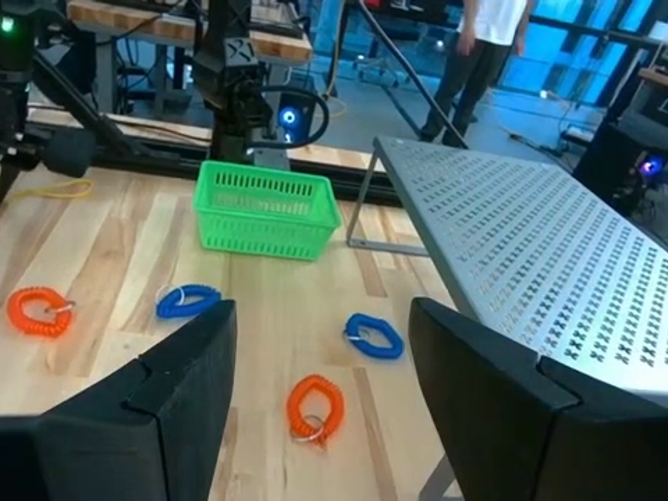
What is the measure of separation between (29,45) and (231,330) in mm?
407

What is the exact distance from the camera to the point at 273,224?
46.1 cm

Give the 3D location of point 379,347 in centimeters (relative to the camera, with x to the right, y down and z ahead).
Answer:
(4.0, 8.7, 41.7)

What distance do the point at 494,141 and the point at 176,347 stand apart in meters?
4.128

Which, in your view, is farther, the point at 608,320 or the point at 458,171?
the point at 458,171

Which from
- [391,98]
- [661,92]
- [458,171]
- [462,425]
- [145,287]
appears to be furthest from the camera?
[391,98]

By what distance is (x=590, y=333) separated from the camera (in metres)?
0.277

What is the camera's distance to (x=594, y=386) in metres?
0.069

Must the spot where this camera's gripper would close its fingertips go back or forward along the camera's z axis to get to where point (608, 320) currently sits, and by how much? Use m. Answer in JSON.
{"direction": "forward", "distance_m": 0.184}

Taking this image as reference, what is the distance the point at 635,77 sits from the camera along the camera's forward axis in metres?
3.376

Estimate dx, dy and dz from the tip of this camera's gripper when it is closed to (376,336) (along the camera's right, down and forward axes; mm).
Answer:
(39, 62, 320)

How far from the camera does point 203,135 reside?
681 mm

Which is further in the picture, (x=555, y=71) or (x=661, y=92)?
(x=555, y=71)

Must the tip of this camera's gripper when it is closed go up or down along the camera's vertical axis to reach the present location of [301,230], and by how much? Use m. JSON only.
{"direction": "up", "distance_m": 0.039}

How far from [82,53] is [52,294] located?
1.501 metres

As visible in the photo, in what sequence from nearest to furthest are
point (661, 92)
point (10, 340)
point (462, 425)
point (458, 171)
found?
point (462, 425)
point (10, 340)
point (458, 171)
point (661, 92)

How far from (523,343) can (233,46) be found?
430mm

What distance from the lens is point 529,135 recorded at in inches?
158.82

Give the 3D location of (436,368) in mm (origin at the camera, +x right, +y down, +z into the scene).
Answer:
(20, 24, 94)

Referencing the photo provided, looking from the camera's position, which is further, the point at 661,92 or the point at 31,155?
the point at 661,92

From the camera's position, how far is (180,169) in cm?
58.2

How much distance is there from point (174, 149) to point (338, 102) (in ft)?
11.631

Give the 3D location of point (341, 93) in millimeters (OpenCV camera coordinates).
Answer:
(60, -1449, 4208)

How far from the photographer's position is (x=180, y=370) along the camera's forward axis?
0.223ft

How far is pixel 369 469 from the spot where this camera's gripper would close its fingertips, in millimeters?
249

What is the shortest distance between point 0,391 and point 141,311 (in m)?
0.119

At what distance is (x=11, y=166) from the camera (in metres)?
0.412
